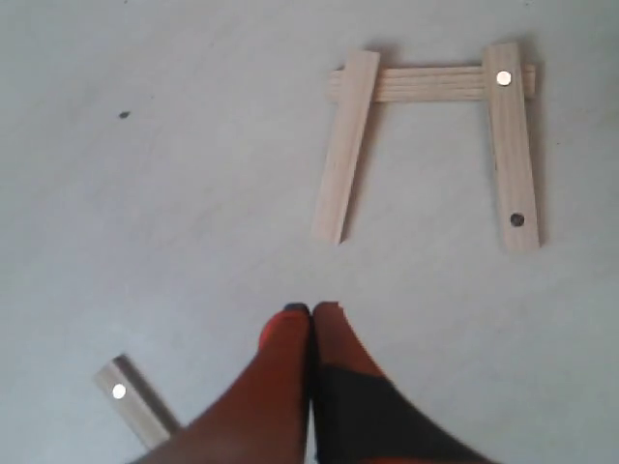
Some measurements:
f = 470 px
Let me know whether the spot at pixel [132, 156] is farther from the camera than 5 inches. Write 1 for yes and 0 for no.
1
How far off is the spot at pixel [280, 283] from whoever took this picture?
11.0 inches
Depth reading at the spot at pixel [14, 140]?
12.3 inches
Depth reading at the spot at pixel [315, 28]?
11.1 inches
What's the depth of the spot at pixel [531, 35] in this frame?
10.2 inches
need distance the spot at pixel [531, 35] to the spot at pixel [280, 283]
7.7 inches
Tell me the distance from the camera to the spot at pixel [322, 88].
11.0 inches
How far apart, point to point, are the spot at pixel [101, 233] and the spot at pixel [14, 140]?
3.4 inches
